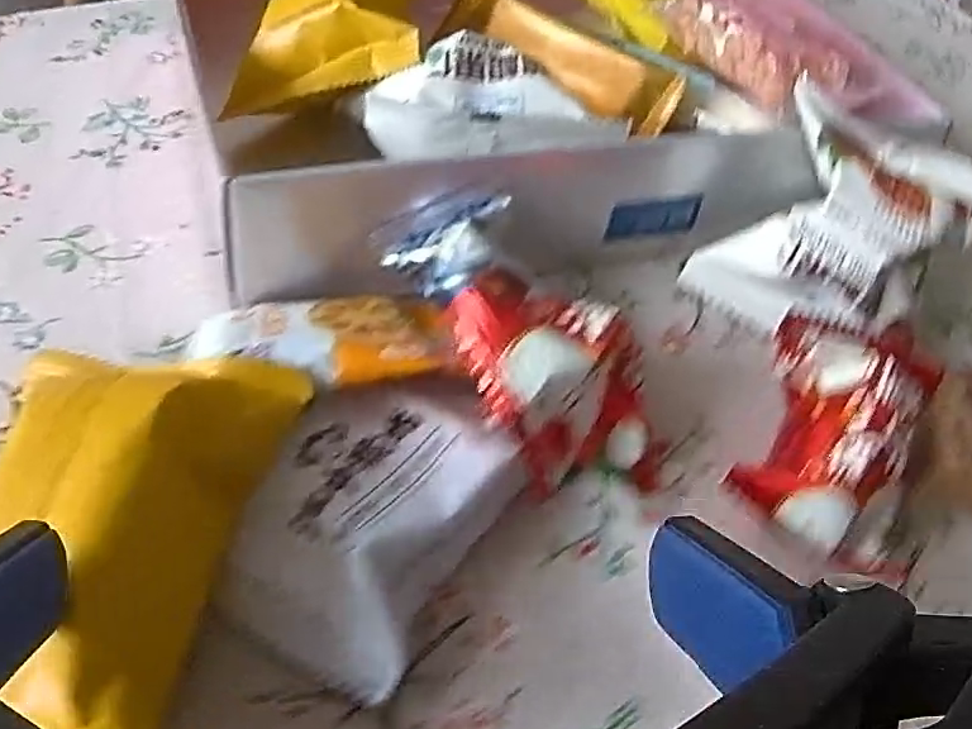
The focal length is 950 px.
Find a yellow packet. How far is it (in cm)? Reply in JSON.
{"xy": [336, 29], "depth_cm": 29.8}
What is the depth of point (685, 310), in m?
0.266
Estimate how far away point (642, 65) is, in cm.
31.3
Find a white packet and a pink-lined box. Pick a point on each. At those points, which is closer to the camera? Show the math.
White packet: pixel (385, 486), depth ≈ 20.4 cm
Pink-lined box: pixel (308, 189), depth ≈ 23.3 cm
Depths: 20.4 < 23.3
Answer: white packet
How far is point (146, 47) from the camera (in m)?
0.382
